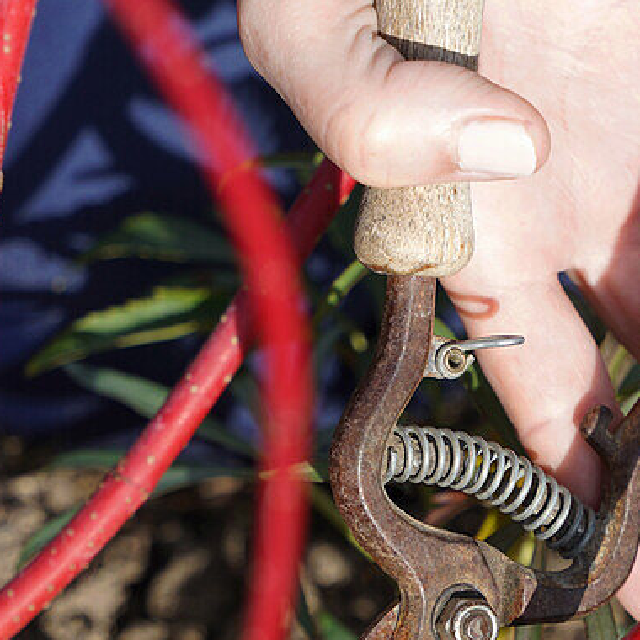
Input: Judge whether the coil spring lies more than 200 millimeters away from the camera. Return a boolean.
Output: True
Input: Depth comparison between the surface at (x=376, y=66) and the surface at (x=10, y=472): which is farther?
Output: The surface at (x=10, y=472).
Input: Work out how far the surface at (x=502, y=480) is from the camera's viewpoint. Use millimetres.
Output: 342 millimeters.
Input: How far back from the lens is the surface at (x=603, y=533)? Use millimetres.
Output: 356 millimeters.
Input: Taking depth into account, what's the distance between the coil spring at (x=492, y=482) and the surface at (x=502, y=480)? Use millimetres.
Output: 2 millimeters.
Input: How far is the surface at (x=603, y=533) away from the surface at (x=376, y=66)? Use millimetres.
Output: 88 millimeters.
